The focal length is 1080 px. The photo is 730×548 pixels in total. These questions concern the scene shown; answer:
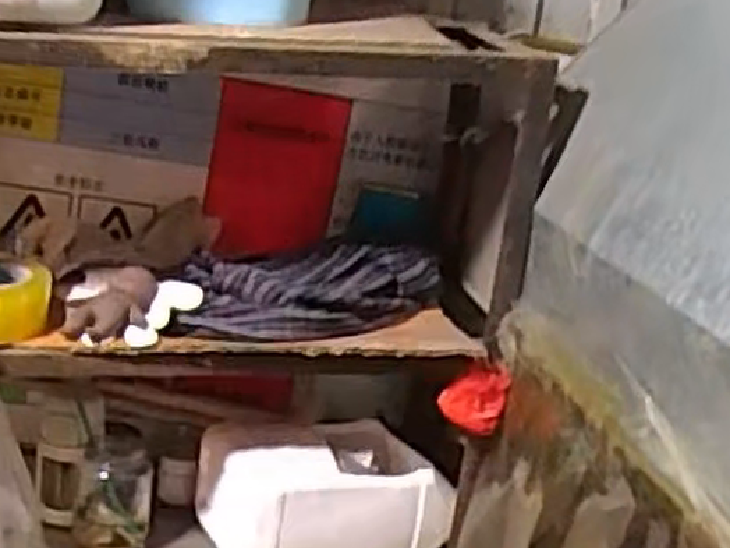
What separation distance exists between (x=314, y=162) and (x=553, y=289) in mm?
344

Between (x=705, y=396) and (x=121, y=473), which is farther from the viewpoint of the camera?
(x=121, y=473)

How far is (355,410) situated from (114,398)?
29.3cm

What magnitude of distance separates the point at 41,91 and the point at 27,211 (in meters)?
0.13

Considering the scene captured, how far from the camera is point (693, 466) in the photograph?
31.70 inches

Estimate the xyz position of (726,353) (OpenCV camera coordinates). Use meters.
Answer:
(0.244, 0.054, 0.753)

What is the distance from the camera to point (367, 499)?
1159 mm

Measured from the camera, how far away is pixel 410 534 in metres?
1.18

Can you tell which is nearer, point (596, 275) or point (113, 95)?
point (596, 275)

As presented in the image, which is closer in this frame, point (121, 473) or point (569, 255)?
point (569, 255)

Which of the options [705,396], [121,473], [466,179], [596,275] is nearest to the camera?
[705,396]

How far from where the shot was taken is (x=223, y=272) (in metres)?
1.11

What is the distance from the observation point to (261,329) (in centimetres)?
105.1

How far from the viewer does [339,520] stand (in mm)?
1150

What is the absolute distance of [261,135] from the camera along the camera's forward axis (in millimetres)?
1211

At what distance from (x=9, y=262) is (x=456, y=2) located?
0.68m

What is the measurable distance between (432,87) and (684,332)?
56.9 cm

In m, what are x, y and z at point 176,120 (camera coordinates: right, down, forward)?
(-0.215, -0.175, 1.227)

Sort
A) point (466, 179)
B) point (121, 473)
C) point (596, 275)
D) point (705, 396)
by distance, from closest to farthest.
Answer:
point (705, 396) → point (596, 275) → point (121, 473) → point (466, 179)

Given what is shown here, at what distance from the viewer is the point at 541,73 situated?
3.486 ft

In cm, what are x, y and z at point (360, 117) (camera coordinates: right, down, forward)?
(-0.7, -18.9, 131.9)

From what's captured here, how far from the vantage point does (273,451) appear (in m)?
1.14

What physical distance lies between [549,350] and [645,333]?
17.4cm
